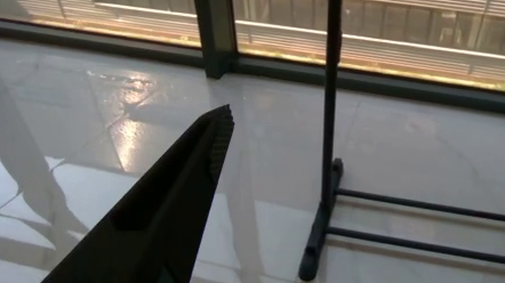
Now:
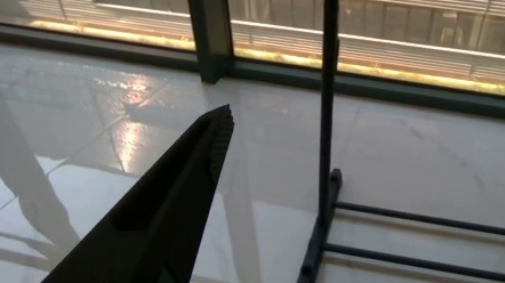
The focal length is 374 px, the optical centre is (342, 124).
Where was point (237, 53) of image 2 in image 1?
[240, 49]
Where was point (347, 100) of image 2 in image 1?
[348, 95]
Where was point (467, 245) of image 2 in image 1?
[464, 231]
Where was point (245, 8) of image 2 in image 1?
[244, 8]
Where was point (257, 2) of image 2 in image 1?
[256, 2]
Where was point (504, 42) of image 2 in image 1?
[503, 42]
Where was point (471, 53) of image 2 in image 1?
[469, 52]
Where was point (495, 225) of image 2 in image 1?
[490, 212]
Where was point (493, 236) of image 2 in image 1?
[488, 222]
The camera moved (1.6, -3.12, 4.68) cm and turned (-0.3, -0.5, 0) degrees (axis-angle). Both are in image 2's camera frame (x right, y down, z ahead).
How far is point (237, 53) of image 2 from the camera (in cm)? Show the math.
Match in image 1: (240, 49)
Lens distortion: small
With the camera's turn undone = (240, 49) rotated by (0.3, 0.5, 0) degrees = (243, 47)
Parallax in x = 243 − 237 = 6 px, too small to triangulate
Depth by eye ≈ 149.0 cm
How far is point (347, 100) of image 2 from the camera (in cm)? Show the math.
Match in image 1: (348, 95)
Lens distortion: small
With the camera's turn undone = (348, 95) rotated by (0.3, 0.5, 0) degrees = (351, 93)
Parallax in y = 93 − 100 = -7 px, too small to triangulate
Depth by eye ≈ 142.7 cm
